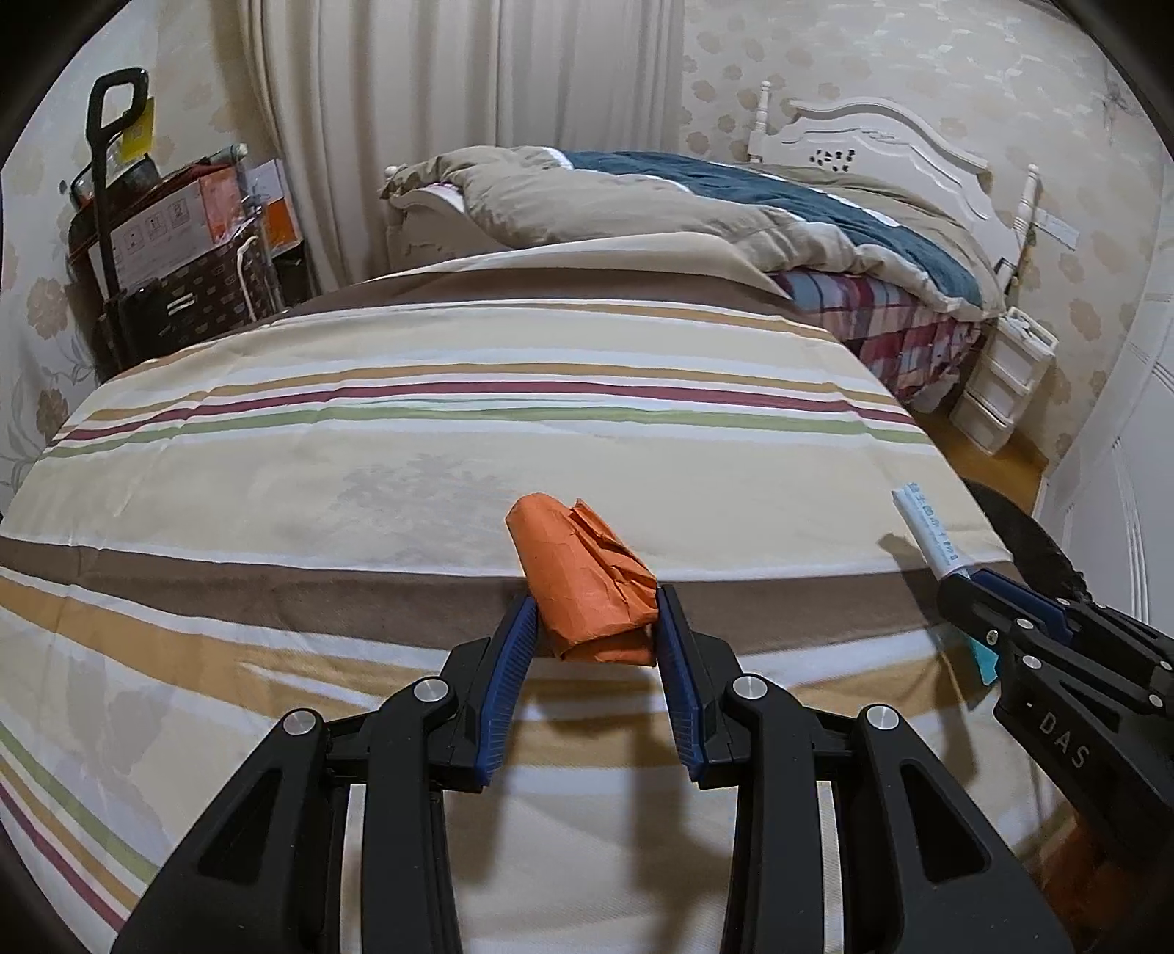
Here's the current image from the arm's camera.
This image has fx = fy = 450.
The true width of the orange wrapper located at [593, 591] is 2.9 cm.
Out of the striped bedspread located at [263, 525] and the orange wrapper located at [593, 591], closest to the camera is the orange wrapper.
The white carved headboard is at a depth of 149.2 cm.
